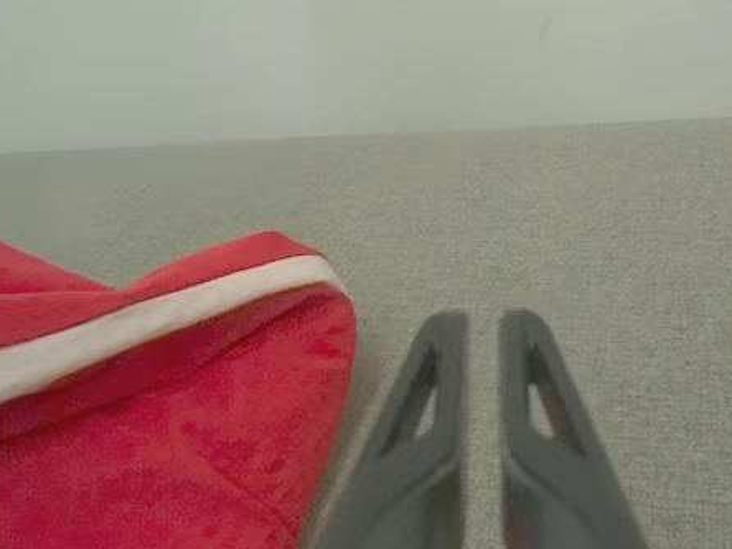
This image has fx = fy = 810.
[request] Camera-to-spot at pixel (295, 101) range?
[reply] 61.3 cm
[request] Which is nearer in depth, the spot at pixel (140, 360) or the spot at pixel (345, 168)?
[reply] the spot at pixel (140, 360)
[request] Find the depth of the spot at pixel (124, 520).
[reply] 21.1 cm
[request] Range to the spot at pixel (37, 380)?
[reply] 20.8 cm
[request] Estimate the distance between the camera and the spot at pixel (304, 126).
[reply] 62.2 cm
[request] Let me know the depth of the spot at pixel (457, 248).
[reply] 31.9 cm
[request] Based on this photo, what's the distance between the spot at pixel (37, 380) and the spot at pixel (304, 126)?
[reply] 43.6 cm
